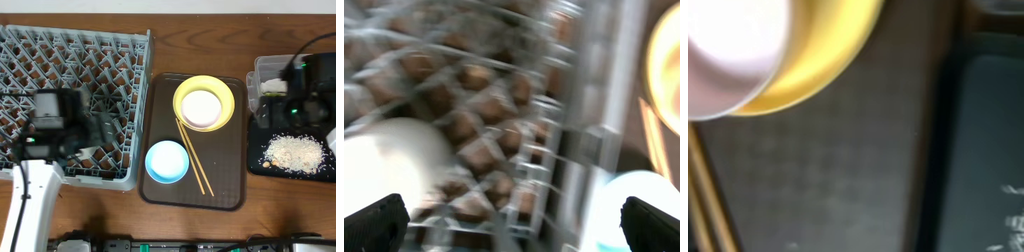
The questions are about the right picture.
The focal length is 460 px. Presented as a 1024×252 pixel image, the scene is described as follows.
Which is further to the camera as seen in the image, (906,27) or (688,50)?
(688,50)

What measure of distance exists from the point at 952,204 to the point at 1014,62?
95 millimetres

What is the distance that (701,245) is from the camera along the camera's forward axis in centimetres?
34.1

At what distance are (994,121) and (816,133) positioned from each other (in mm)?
115

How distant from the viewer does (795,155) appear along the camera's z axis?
0.315 metres

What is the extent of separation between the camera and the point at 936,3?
10.79 inches

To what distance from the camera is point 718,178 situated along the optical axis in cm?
33.6

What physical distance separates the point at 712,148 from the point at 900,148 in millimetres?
133

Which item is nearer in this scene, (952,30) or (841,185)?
(952,30)

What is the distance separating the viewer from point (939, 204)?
0.934ft

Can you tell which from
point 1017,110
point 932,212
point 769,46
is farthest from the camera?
point 769,46

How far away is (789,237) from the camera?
1.054ft

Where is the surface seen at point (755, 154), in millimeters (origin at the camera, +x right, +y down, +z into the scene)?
(-66, 19, 324)

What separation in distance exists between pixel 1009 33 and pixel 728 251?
0.237 meters

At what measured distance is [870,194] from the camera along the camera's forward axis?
0.983 feet

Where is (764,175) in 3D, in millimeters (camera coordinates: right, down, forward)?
(-60, 34, 324)

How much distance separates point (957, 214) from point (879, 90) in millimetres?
91

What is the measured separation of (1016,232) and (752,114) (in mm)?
181

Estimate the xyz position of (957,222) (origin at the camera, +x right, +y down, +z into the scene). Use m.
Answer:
(0.064, 0.060, 0.283)

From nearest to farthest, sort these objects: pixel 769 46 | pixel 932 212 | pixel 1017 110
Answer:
pixel 1017 110 → pixel 932 212 → pixel 769 46

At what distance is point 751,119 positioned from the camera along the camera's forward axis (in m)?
0.323

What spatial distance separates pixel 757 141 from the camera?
12.72 inches
